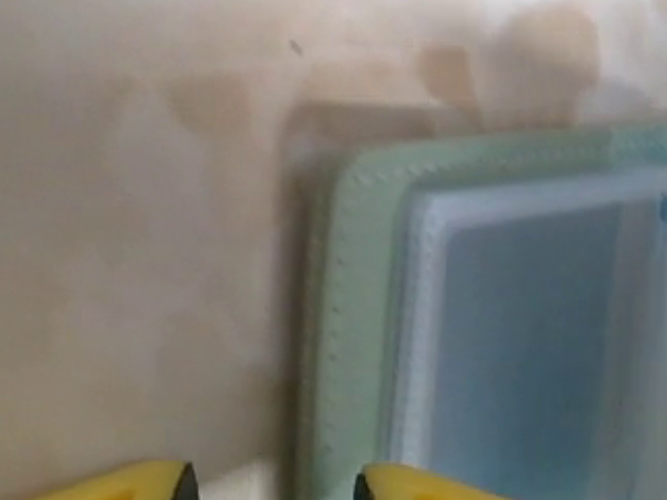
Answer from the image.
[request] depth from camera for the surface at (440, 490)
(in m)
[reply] Seen from the camera, the surface at (440, 490) lies at a depth of 0.084 m.
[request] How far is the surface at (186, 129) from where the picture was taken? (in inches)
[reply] Relative to the camera, the surface at (186, 129) sits at a depth of 3.3 in.
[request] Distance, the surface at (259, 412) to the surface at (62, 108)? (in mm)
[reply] Between the surface at (259, 412) and the surface at (62, 108), the distance is 45 mm.
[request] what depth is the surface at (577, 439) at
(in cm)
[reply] Measured from the camera, the surface at (577, 439) is 13.7 cm away.
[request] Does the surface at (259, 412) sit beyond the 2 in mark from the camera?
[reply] yes
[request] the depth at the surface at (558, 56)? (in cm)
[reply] The depth of the surface at (558, 56) is 12.3 cm.
